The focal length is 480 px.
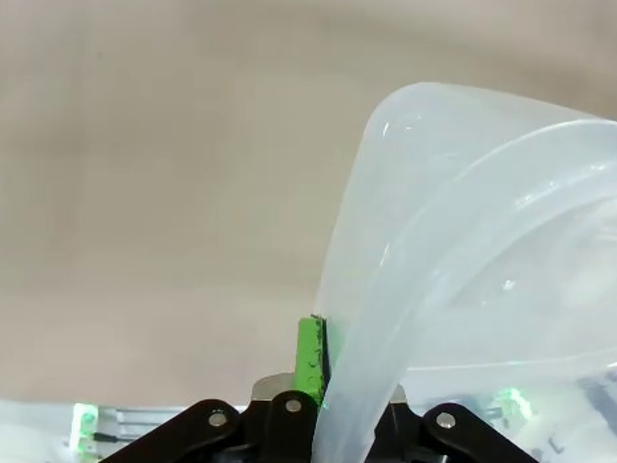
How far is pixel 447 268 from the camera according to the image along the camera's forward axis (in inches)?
3.33

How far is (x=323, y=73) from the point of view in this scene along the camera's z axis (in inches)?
12.87

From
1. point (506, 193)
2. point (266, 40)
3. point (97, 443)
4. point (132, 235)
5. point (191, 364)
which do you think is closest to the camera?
point (506, 193)

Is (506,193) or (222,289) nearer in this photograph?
(506,193)

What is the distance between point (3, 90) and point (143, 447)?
0.301 meters

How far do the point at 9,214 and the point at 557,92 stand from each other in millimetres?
465

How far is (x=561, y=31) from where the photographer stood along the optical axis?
13.51 inches

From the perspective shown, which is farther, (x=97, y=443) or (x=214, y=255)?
(x=97, y=443)

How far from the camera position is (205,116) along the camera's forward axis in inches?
12.79

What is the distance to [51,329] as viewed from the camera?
0.381m

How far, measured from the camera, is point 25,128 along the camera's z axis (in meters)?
0.298

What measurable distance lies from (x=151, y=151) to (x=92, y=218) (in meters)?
0.072

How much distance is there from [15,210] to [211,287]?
0.567 ft

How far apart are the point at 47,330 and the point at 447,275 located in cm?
40.1

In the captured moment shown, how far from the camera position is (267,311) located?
415 mm

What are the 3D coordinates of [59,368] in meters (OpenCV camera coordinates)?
(-0.236, 0.130, 0.402)

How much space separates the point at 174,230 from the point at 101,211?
5.9cm

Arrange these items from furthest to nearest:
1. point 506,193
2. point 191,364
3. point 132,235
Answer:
point 191,364 > point 132,235 > point 506,193

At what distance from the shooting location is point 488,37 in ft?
1.103

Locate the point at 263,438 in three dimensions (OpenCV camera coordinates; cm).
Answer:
(-0.9, 4.3, 9.5)

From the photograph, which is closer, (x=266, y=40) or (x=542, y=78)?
(x=266, y=40)

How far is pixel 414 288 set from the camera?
0.288 ft

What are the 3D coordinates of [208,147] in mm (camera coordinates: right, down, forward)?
(-71, -60, 337)
